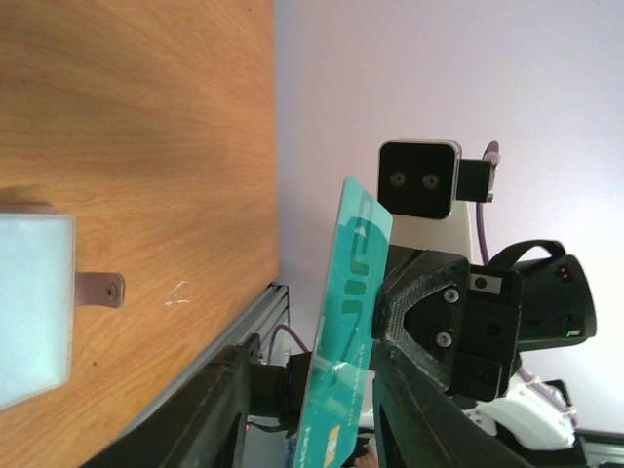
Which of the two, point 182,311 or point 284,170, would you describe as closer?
point 182,311

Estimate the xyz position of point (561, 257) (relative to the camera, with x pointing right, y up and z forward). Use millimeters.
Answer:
(171, -18, 256)

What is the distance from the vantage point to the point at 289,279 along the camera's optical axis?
30.56 inches

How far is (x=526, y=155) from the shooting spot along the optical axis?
0.658 metres

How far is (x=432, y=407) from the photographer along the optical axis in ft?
0.209

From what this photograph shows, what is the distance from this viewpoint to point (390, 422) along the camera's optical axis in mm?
83

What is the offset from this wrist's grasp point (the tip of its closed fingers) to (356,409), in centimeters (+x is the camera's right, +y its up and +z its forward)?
(1.5, -2.6, 3.1)

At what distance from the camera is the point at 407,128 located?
68.8 cm

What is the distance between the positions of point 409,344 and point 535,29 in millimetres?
699

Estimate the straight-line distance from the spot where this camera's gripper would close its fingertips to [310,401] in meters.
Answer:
0.009

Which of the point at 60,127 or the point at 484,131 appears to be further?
the point at 484,131

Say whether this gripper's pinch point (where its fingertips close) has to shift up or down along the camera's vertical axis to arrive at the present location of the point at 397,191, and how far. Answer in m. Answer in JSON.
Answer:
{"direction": "up", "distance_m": 0.056}

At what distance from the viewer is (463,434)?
56mm

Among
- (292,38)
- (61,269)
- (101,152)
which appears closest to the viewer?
(61,269)

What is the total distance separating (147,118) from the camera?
1.024 ft

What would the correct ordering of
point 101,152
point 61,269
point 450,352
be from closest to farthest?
point 450,352 → point 61,269 → point 101,152

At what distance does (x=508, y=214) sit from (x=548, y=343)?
0.470m

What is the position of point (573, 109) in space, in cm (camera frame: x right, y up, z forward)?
(44.4, 20.4, 63.4)

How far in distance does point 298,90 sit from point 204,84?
12.92 inches

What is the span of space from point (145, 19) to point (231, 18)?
204mm

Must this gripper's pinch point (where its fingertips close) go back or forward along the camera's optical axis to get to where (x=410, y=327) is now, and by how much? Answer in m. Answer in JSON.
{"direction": "forward", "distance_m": 0.089}

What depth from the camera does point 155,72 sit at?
1.051 feet

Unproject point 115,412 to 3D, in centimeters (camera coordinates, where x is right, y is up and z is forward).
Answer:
(-14.2, -13.4, 27.8)

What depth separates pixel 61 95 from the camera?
0.227m

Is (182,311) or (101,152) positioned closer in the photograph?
(101,152)

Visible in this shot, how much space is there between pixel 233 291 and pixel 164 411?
17.78 inches

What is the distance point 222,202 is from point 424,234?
0.307 m
